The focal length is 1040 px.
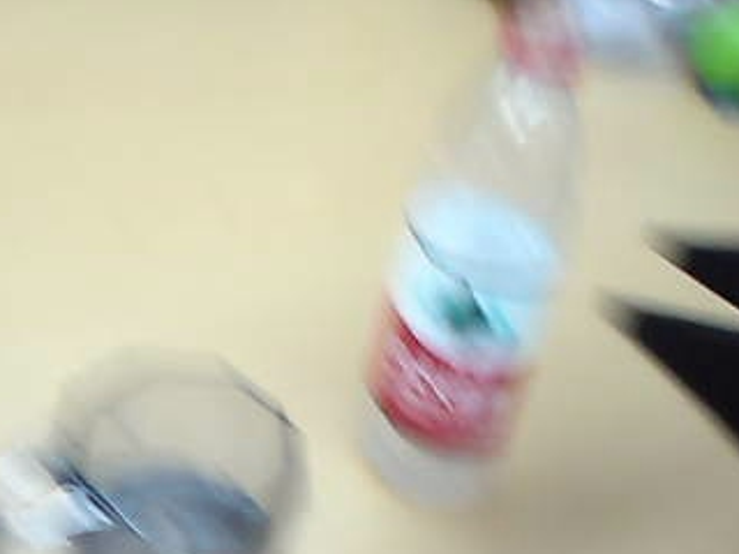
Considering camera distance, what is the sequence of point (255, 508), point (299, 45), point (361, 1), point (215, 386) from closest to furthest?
point (255, 508) → point (215, 386) → point (299, 45) → point (361, 1)

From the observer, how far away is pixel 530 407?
57.7 cm

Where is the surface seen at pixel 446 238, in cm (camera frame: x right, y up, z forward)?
(3.2, 1.6, 43.7)

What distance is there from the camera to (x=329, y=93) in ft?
2.78

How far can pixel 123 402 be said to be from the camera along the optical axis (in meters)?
0.37

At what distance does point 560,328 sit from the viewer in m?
0.65

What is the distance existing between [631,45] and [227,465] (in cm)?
78.6

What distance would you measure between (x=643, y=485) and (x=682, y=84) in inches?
24.00

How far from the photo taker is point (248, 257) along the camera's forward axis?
0.63m

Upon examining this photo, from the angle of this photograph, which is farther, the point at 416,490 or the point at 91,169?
the point at 91,169

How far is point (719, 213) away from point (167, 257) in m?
0.44

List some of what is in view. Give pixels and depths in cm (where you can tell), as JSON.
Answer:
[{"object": "bottle", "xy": [467, 315], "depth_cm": 44.5}, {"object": "mug", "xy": [144, 511]}, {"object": "green ball", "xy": [737, 54], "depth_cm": 99.0}]

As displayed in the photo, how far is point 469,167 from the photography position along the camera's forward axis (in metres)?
0.43

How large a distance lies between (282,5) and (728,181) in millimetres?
427

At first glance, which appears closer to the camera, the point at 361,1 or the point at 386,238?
the point at 386,238

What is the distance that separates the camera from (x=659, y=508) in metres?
0.54

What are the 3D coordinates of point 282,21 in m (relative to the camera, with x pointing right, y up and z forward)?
(-0.079, 0.235, 0.948)

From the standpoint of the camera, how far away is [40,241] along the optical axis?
593 millimetres
